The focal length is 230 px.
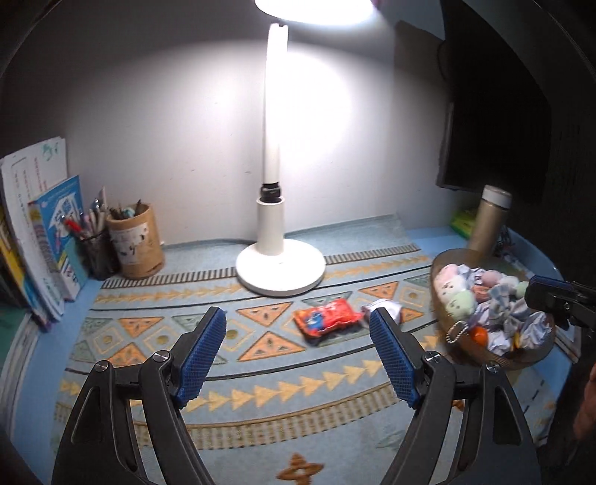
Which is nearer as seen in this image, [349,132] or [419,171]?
[349,132]

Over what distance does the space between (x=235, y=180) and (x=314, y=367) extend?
34.9 centimetres

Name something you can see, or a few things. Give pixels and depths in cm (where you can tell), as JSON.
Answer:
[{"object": "dark mesh pen cup", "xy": [99, 256]}, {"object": "crumpled white paper ball", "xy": [387, 308]}, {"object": "worktop", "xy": [428, 237], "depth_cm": 55.2}, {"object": "tan cardboard pen pot", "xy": [136, 243], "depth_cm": 32.8}]

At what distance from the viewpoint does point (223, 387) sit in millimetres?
215

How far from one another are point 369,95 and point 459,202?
0.461 metres

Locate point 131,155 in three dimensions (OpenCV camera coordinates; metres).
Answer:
(-0.314, -0.179, 0.327)

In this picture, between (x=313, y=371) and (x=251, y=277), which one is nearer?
(x=313, y=371)

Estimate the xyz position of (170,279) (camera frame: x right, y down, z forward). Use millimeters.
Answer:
(-228, 55, 370)

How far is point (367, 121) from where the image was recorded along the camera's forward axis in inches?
16.26

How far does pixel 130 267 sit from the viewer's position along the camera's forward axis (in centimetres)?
34.1

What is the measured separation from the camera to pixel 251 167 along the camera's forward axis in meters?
0.410

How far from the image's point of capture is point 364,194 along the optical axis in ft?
1.638

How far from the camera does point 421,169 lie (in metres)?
0.503

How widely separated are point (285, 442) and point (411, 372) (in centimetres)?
18.4

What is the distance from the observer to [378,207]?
0.528 metres

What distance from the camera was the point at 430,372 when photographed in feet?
0.210

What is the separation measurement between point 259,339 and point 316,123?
389 millimetres

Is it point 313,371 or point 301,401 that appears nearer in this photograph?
point 301,401
